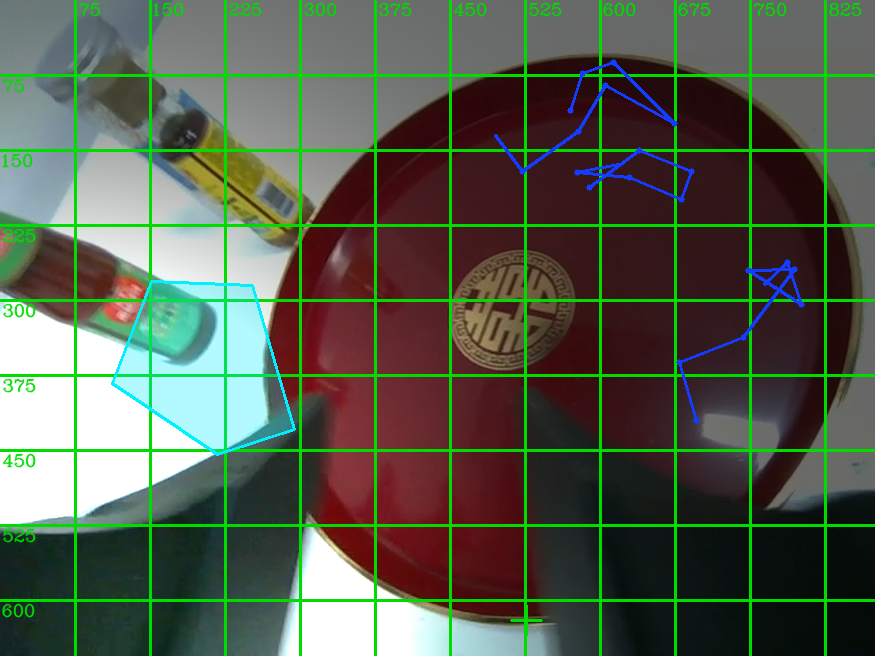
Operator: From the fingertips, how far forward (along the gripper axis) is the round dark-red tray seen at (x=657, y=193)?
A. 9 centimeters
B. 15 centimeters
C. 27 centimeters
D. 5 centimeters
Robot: B
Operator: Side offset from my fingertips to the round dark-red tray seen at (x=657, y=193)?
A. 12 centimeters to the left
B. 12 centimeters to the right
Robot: B
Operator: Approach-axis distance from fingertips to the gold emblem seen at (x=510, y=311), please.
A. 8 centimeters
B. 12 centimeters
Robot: B
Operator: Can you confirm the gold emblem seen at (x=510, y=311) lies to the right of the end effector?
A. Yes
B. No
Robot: A
